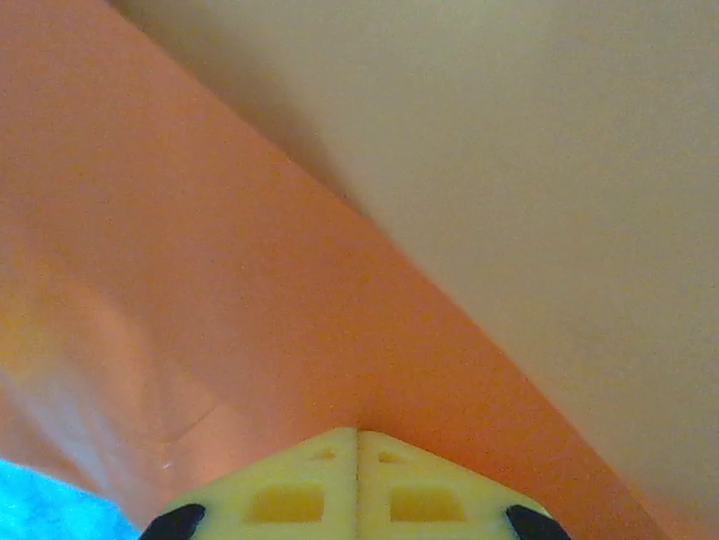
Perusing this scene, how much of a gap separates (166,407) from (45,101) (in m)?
0.080

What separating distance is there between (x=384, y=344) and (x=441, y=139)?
0.039 metres

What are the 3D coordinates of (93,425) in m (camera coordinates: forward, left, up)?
(0.149, 0.083, -0.048)

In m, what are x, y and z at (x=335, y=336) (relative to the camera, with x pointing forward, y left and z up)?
(0.096, 0.005, -0.013)

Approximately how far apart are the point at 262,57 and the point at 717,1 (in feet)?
0.215

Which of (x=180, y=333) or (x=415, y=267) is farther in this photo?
(x=180, y=333)

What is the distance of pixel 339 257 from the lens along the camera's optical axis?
3.54 inches

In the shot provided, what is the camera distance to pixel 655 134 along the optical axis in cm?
6.5

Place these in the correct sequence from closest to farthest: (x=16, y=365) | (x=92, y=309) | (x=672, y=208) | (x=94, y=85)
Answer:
(x=672, y=208) < (x=94, y=85) < (x=92, y=309) < (x=16, y=365)

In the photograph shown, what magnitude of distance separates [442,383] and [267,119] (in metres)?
0.058

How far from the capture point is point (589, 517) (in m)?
0.087

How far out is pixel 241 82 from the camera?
8.8 cm

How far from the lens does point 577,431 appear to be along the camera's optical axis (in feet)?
0.274

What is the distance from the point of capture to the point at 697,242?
0.067 m

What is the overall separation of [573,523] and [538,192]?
0.061 meters

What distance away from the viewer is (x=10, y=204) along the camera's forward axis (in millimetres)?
127

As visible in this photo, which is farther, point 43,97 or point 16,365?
point 16,365

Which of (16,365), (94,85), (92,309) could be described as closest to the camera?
(94,85)

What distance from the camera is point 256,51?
85 millimetres

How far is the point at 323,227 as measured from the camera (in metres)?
0.089

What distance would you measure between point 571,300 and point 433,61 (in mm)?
43

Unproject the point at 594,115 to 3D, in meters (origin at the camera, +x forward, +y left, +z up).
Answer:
(0.067, -0.032, 0.021)
